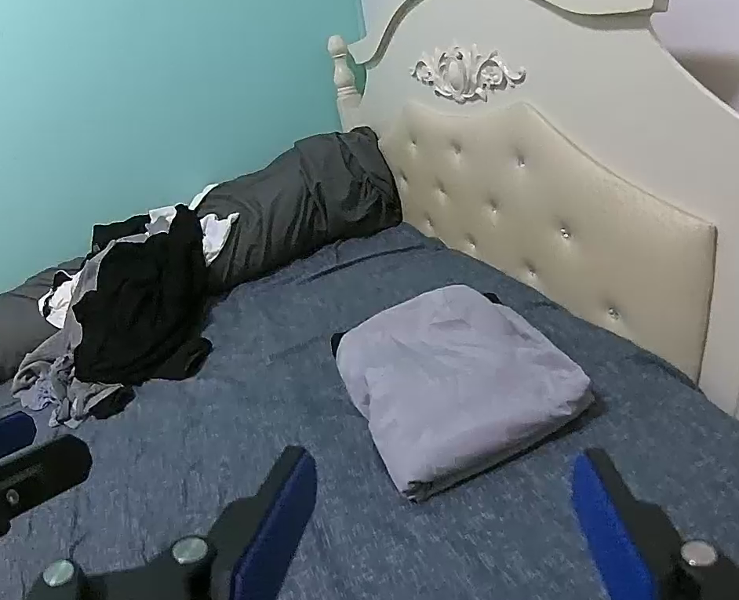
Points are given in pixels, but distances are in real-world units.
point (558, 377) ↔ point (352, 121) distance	107.9 cm
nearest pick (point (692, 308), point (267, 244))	point (692, 308)
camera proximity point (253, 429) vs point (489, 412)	point (489, 412)
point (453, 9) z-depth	71.0 cm
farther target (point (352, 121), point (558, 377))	point (352, 121)
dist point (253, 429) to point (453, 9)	75.0 cm
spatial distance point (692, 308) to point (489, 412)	27.2 cm
